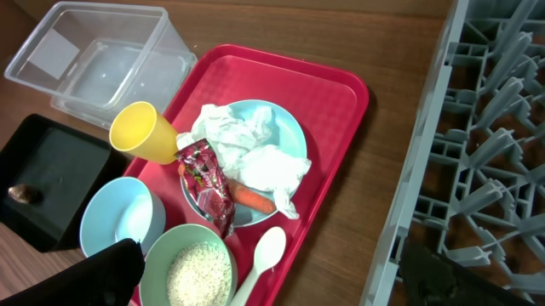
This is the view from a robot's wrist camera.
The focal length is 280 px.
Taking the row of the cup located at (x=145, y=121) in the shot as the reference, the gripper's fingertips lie below it.
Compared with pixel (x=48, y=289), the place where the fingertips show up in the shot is higher.
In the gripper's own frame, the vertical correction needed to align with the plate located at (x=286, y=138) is 7.1 cm down.
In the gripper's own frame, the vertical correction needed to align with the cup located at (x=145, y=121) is 5.7 cm down.
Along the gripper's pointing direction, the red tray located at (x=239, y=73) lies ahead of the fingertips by 40.5 cm.
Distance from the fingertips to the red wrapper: 27.6 cm.
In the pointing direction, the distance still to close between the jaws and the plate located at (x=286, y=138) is 28.4 cm.
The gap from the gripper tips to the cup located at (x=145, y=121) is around 37.2 cm.
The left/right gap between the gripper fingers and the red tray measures 5.3 cm left.
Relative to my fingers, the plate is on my right.
